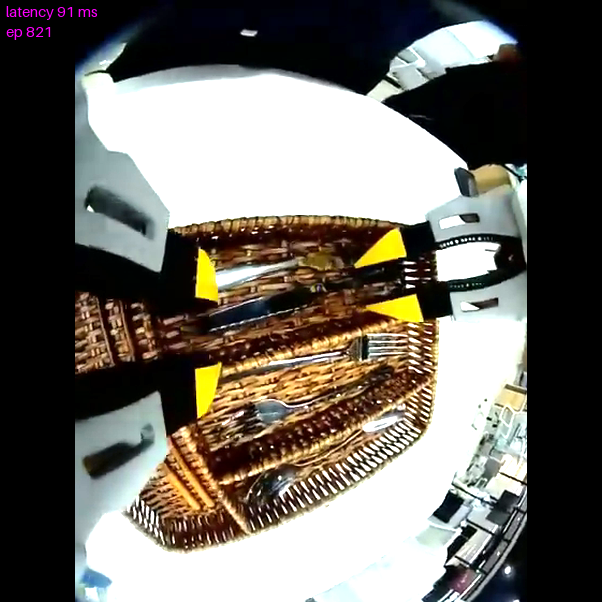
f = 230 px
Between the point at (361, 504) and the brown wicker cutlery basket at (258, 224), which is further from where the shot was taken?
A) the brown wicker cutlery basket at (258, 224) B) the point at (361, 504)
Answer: B) the point at (361, 504)
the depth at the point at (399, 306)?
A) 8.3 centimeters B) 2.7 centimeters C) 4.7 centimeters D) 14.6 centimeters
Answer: D) 14.6 centimeters
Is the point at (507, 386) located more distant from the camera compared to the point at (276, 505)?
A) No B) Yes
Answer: B) Yes
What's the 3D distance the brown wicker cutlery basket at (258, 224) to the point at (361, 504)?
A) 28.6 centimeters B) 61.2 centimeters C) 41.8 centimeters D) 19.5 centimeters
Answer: C) 41.8 centimeters
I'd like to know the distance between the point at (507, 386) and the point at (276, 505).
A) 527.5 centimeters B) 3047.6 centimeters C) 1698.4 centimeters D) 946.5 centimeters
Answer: A) 527.5 centimeters
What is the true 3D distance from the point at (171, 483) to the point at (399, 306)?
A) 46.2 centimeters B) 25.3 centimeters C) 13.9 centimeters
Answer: B) 25.3 centimeters
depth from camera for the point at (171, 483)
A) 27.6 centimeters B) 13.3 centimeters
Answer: B) 13.3 centimeters
